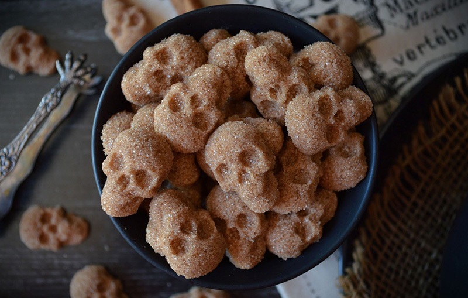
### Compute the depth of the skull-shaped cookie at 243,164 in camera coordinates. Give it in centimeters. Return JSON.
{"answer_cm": 29.2}

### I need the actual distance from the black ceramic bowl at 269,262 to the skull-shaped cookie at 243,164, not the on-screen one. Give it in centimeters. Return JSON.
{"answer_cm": 6.5}

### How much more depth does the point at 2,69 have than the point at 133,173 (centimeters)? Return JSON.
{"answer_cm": 12.4}

